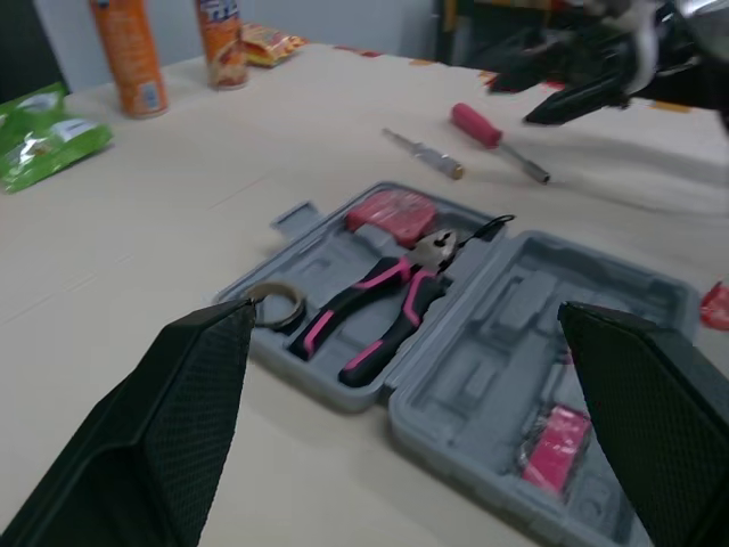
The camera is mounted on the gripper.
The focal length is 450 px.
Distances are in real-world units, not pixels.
distance from the spot at x=595, y=95 to the spot at x=445, y=171 is roughly 14 cm
distance from the spot at x=447, y=426 to the spot at x=526, y=147 is roughly 37 cm
distance from the spot at x=531, y=408 to the spot at x=13, y=233 is roughly 40 cm
